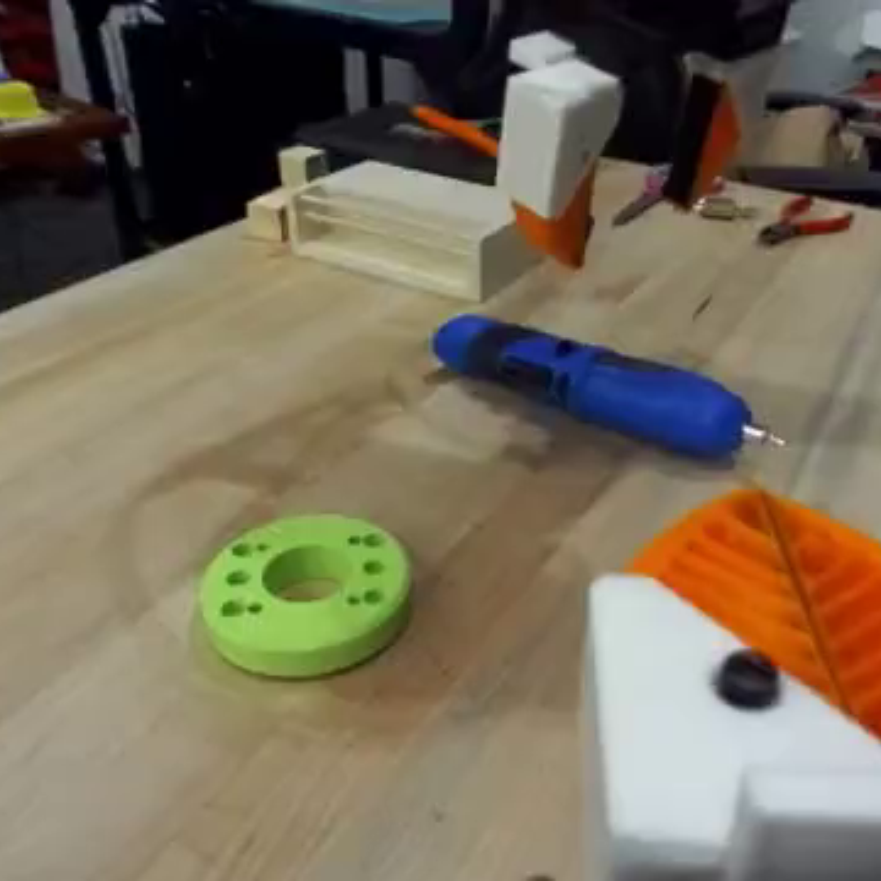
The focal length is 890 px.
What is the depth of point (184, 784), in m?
0.320
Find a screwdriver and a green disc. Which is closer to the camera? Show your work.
Screwdriver: pixel (657, 402), depth ≈ 49.8 cm
Green disc: pixel (302, 595), depth ≈ 39.9 cm
Compare the depths: 39.9 < 49.8
Answer: green disc
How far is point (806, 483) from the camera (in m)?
0.501
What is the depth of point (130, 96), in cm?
201.4
